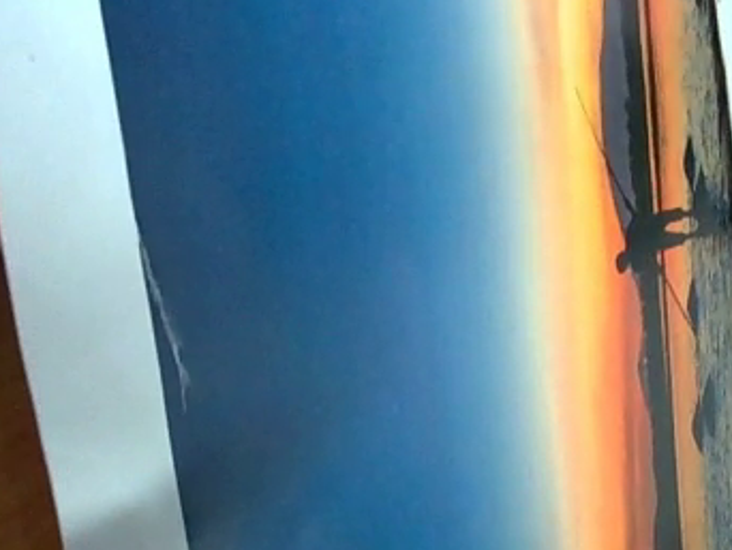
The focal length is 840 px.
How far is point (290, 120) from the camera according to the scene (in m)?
0.13

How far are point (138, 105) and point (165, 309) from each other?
0.088 ft

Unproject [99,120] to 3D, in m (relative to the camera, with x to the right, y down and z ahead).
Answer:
(-0.032, -0.019, 0.105)

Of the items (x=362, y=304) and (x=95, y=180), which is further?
(x=362, y=304)

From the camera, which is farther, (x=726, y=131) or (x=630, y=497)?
(x=726, y=131)

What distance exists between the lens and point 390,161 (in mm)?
150

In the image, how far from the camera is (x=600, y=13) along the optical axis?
0.20 m

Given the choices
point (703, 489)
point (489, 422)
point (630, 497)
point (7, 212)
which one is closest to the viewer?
point (7, 212)

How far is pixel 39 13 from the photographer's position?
9.8 cm

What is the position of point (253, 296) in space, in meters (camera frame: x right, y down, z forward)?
(-0.017, 0.003, 0.127)

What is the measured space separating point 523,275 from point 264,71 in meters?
0.08

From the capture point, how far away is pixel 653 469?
0.23m

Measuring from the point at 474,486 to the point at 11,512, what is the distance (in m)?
0.09

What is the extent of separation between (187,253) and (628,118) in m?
0.14

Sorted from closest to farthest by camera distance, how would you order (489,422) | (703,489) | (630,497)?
(489,422) < (630,497) < (703,489)

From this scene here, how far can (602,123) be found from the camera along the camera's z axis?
20.3 cm

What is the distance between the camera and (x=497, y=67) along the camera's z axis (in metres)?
0.17

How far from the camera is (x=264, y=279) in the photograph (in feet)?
0.42

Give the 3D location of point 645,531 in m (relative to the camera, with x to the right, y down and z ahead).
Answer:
(0.077, 0.071, 0.223)

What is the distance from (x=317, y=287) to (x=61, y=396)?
4.7cm

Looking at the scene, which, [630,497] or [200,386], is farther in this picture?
[630,497]

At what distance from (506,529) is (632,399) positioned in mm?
61

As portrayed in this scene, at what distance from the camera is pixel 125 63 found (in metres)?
0.11
